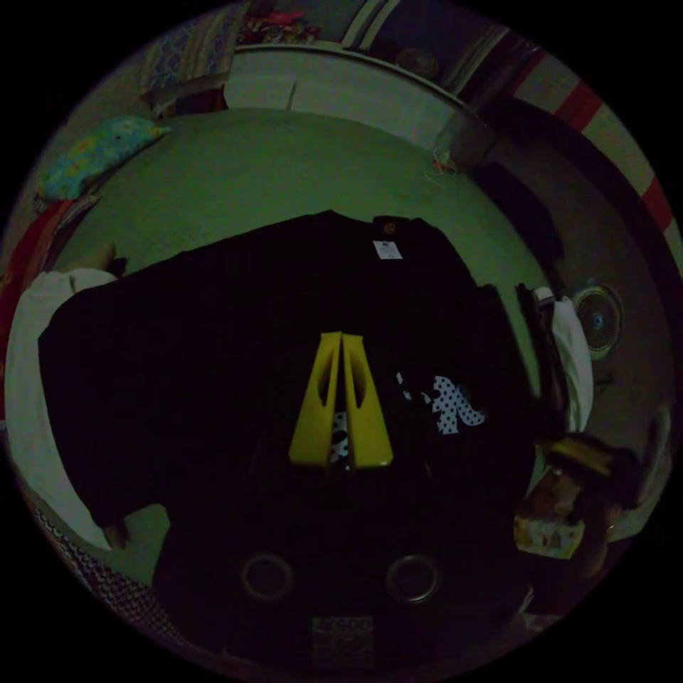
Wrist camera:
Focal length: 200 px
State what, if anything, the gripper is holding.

The gripper doesn't appear to be holding anything; its jaws are above a dark garment.

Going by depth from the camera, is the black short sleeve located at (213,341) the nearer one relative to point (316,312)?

Yes

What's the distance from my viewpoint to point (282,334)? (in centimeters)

17.9 cm

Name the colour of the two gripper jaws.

Yellow

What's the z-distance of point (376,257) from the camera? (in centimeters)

23.6 cm

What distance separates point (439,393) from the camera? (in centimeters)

21.2 cm

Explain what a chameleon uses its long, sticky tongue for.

A chameleon shoots out its long, sticky tongue to catch insects and other prey.

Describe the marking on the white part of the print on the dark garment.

The white part of the print is covered in small dark dots.

